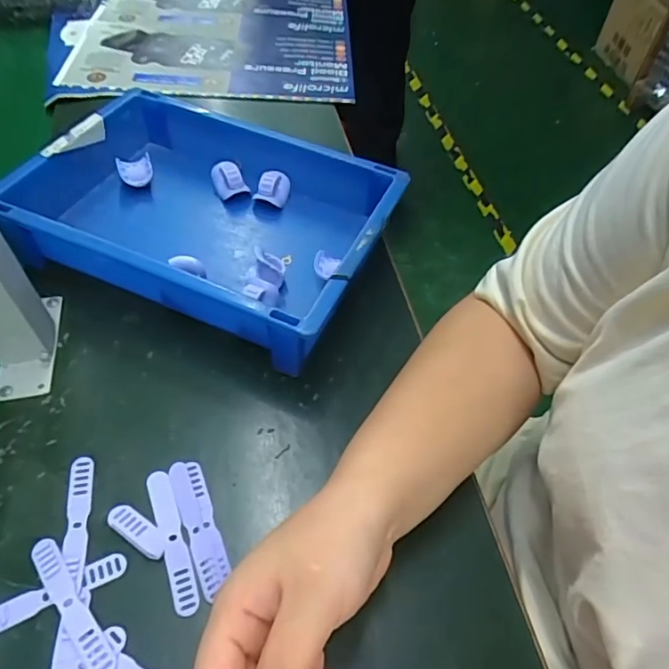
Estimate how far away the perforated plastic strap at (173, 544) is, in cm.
33.8
